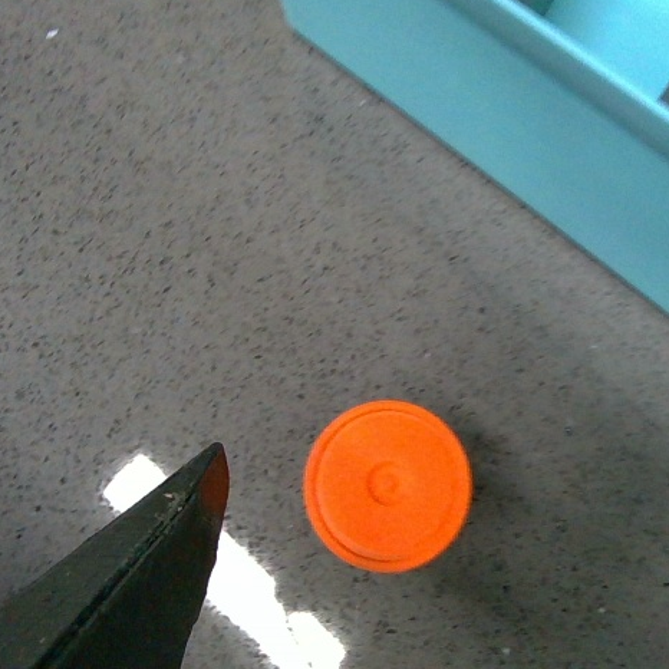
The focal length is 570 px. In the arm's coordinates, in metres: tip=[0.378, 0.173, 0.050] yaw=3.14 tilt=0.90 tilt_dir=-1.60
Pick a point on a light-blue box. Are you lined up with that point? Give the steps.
Light-blue box: pixel (547, 101)
Where the gripper would land if lowered straight down: (423, 492)
Gap right in the image ~ 0.043 m
Gap up in the image ~ 0.132 m
Image right, in the arm's axes = (cos(yaw), sin(yaw)) = (cos(3.14), sin(3.14)) = (-1.000, 0.002)
Image up, in the arm's axes = (-sin(yaw), cos(yaw)) = (-0.002, -1.000)
Move = gap right * image right + gap up * image up = 0.043 * (-1.000, 0.002) + 0.132 * (-0.002, -1.000) = (-0.043, -0.132) m
New position = tip + move = (0.378, 0.173) + (-0.043, -0.132) = (0.335, 0.041) m
Distance to move = sqrt((-0.043)**2 + (-0.132)**2) = 0.139 m
Lined up (within 0.02 m)? 0.139 >= 0.02, so no
